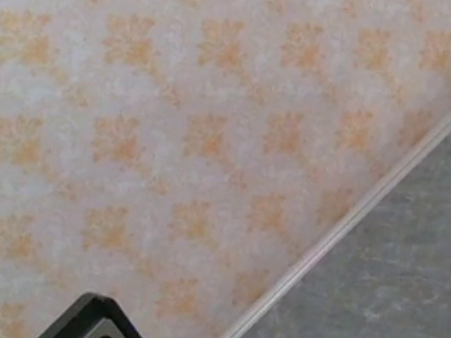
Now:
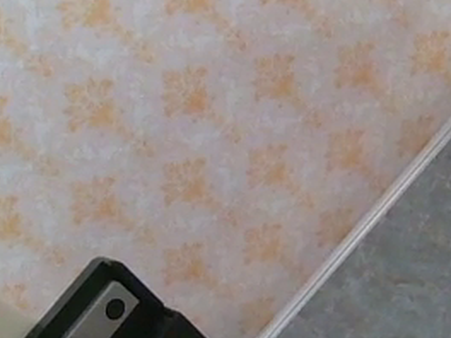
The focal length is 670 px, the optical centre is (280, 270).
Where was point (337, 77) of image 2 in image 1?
[265, 143]
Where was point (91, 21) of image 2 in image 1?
[28, 59]
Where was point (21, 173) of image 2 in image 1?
out of view
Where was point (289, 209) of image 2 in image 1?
[207, 265]
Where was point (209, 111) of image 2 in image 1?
[137, 161]
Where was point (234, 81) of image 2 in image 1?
[166, 134]
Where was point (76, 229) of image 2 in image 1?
out of view
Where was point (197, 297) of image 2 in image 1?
out of view
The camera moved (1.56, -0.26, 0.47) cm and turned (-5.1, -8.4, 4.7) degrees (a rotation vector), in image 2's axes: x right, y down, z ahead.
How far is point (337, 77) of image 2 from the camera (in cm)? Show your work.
Match in image 1: (265, 143)
Lens distortion: small
With the camera's turn undone = (265, 143) rotated by (5.1, 8.4, -4.7) degrees = (351, 77)
Shift in x = 351 - 337 = 14 px
Pixels from centre = 351 - 280 = 71 px
Depth = (focal length * move right - pixels from centre * move ahead) / shift = (670 * 1.56 - 71 * 0.47) / 14 = (1045.2 - 33.37) / 14 = 1011.83 / 14 = 72.3 cm
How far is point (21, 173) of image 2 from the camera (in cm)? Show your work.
Match in image 1: out of view, so can't triangulate
Depth ≈ 63.2 cm
